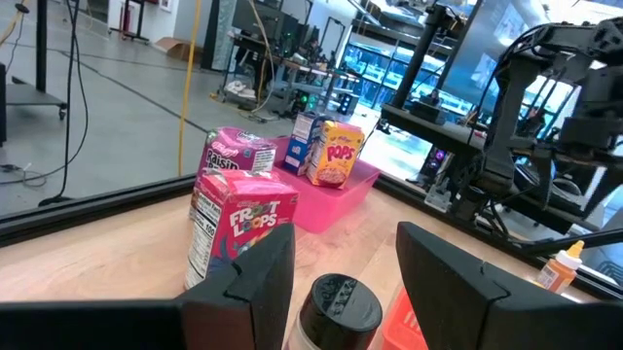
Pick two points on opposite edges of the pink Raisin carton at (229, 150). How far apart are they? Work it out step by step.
Physical size ≈ 8.1 cm
Opposite edges: (203, 153), (275, 145)
Apparent size = √((275 - 203)² + (153 - 145)²) = 72 px
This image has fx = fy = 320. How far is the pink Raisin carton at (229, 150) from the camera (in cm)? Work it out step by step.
Distance = focal length · physical size / apparent size = 320 · 8.1 / 72 = 36.0 cm
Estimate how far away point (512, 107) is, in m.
0.646
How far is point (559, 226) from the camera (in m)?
0.859
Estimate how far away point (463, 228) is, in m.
0.666
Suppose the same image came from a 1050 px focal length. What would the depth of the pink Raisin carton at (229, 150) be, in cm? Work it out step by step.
Distance = focal length · physical size / apparent size = 1050 · 8.1 / 72 = 118.1 cm
